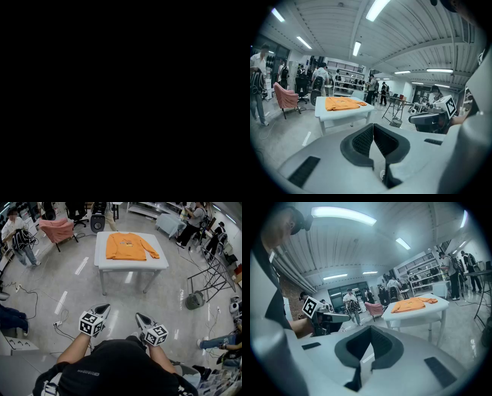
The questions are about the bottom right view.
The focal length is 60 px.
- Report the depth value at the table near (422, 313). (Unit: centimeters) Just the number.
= 43.0
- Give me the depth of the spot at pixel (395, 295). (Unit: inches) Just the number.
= 74.5
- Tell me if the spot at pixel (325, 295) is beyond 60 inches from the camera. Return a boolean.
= True
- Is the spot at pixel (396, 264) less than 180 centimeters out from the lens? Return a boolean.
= False
